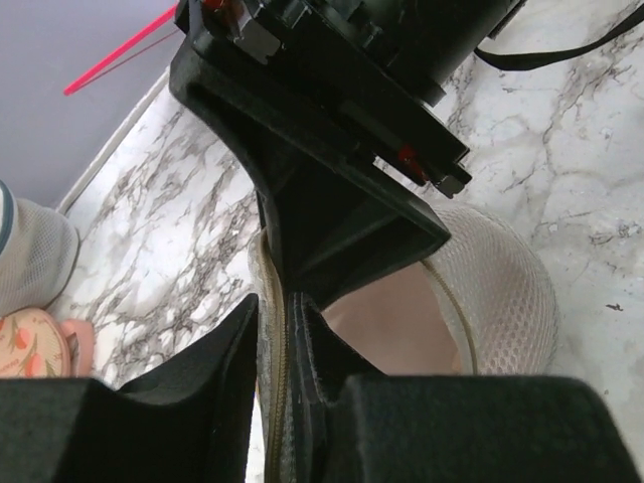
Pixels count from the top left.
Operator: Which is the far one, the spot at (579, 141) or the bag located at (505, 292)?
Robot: The spot at (579, 141)
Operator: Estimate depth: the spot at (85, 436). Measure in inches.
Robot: 1.2 inches
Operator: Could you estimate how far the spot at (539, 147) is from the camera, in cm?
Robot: 34.7 centimeters
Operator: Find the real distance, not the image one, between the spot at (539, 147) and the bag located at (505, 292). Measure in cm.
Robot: 17.4 centimeters
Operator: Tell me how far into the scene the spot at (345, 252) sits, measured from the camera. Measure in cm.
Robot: 16.1 centimeters
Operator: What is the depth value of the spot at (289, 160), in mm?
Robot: 129 millimeters
